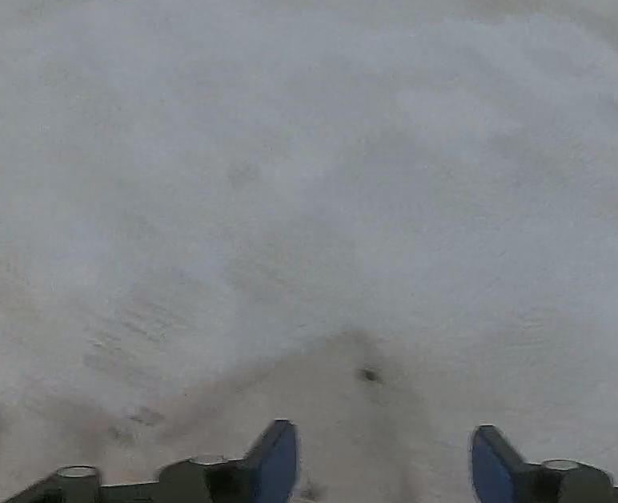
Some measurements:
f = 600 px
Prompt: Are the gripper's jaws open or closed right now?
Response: Open

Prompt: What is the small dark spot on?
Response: The pale greyish surface

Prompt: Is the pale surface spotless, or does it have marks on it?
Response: It has marks on it

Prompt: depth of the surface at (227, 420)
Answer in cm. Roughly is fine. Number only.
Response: 22

